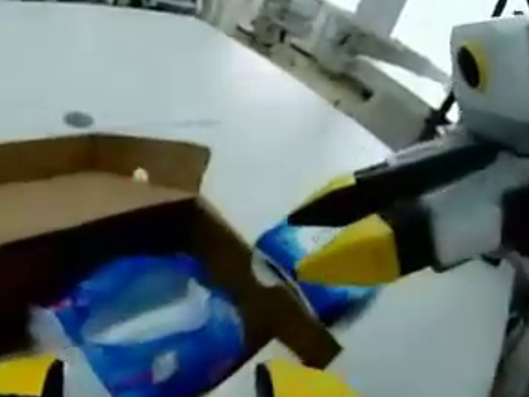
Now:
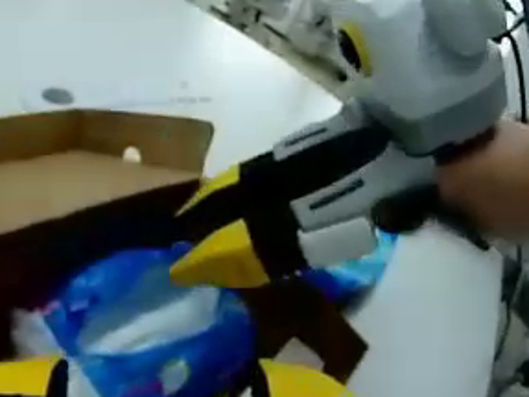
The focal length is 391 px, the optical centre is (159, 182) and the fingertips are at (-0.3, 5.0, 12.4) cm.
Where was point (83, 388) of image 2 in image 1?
[84, 373]
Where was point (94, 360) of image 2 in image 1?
[96, 349]
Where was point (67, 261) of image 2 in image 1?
[78, 264]
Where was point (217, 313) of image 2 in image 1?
[207, 314]
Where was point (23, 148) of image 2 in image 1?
[43, 167]
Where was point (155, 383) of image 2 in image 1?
[148, 372]
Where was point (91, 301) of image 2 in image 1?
[95, 299]
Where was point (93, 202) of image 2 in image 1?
[103, 215]
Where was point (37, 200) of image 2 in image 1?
[55, 212]
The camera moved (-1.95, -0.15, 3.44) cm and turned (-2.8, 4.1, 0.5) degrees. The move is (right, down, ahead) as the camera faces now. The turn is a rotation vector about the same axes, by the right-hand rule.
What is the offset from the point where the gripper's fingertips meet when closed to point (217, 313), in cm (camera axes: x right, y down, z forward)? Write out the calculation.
Match in image 1: (207, 314)
Lens distortion: small
With the camera's turn undone = (207, 314) rotated by (2.8, -4.1, -0.5) degrees = (179, 292)
Shift in x = 179 - 217 = -38 px
Pixels from centre = 179 - 159 = 20 px
Depth = (focal length × move right - pixels from centre × move ahead) / shift = (391 × (-1.95) - 20 × 3.44) / (-38) = (-762.45 - 68.8) / (-38) = -831.25 / (-38) = 21.9 cm
Right of the camera ≈ 3.4 cm
Down from the camera ≈ 7.7 cm
Offset = (right, down, depth) - fingertips = (3.4, 7.7, 21.9) - (-0.3, 5.0, 12.4) = (3.7, 2.7, 9.5) cm
Between the fingers? no
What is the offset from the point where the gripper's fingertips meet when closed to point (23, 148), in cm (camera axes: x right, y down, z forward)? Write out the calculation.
Match in image 1: (43, 167)
Lens distortion: too large to triangulate
Depth ≈ 32.4 cm
Right of the camera ≈ -11.8 cm
Down from the camera ≈ -3.0 cm
Offset = (right, down, depth) - fingertips = (-11.8, -3.0, 32.4) - (-0.3, 5.0, 12.4) = (-11.5, -8.0, 20.0) cm
Between the fingers? no
